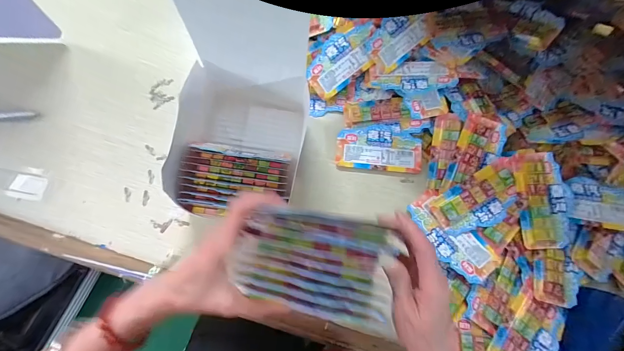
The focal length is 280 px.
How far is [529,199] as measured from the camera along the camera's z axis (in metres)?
0.422

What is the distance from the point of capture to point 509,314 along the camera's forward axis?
0.405 metres

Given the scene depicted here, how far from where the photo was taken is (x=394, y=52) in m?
0.475

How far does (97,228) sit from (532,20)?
0.790 meters

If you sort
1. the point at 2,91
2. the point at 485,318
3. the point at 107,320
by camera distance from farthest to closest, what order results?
the point at 2,91, the point at 485,318, the point at 107,320

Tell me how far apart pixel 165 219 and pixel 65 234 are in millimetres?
132

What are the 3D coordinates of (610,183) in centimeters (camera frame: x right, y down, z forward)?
(49.5, 1.3, 45.7)

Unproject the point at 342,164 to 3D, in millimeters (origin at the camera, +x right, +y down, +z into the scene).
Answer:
(51, -18, 460)

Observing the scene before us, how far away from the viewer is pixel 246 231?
25.4 cm

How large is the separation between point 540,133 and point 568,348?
0.341 metres

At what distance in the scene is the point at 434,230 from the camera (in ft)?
1.420

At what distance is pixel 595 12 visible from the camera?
456mm

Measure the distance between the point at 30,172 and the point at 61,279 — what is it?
26.31 inches

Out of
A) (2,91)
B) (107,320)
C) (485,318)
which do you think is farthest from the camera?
(2,91)

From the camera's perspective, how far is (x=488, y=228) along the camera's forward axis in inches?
16.92

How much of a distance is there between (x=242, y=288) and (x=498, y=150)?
437 millimetres

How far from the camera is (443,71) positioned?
0.472m

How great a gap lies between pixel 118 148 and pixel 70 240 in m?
0.148

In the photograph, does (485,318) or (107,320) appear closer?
(107,320)

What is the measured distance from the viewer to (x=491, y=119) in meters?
0.461

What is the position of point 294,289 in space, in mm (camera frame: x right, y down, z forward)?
(-17, 108, 262)

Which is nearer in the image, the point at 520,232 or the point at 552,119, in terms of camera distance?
the point at 520,232

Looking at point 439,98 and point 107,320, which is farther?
point 439,98
